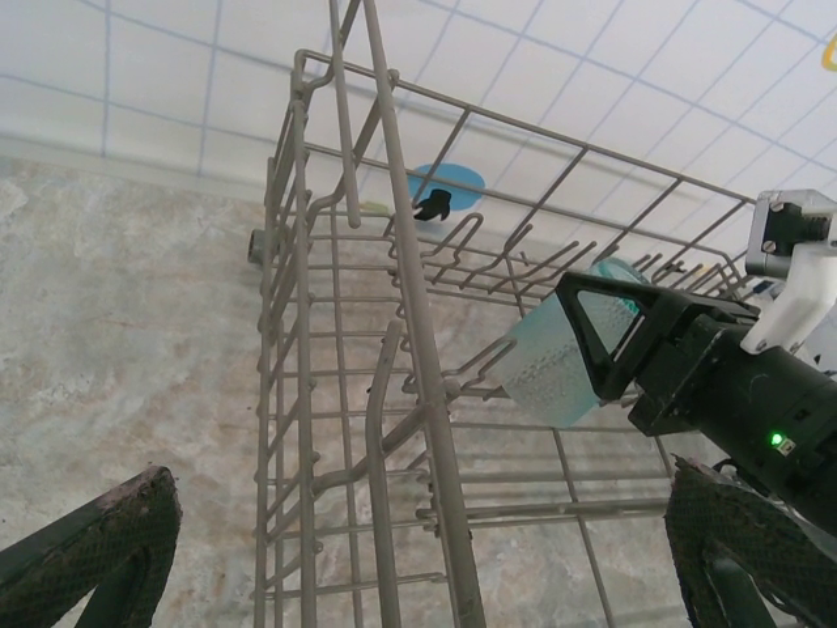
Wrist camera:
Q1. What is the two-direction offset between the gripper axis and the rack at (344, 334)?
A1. Left 5.9 centimetres, down 12.3 centimetres

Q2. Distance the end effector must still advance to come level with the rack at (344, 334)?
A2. 27.9 centimetres

